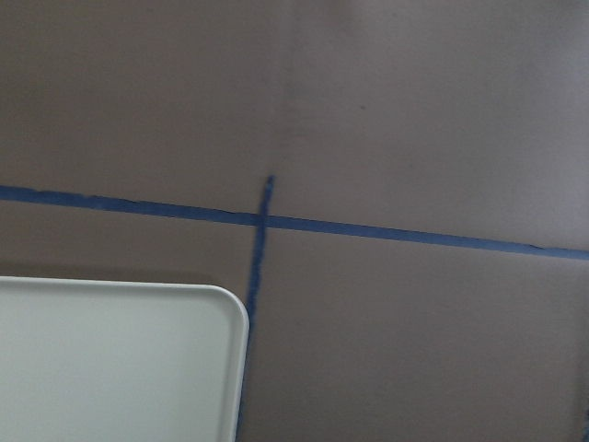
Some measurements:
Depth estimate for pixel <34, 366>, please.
The depth is 31.1 centimeters.

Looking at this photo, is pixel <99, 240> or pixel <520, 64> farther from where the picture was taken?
Pixel <520, 64> is farther.

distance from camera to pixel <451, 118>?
It's roughly 40.8 centimeters from the lens.

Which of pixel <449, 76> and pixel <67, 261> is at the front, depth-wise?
Pixel <67, 261> is closer.

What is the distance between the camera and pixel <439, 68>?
That's 40.5 centimeters.

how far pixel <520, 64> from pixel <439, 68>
I'd say 9.4 centimeters.

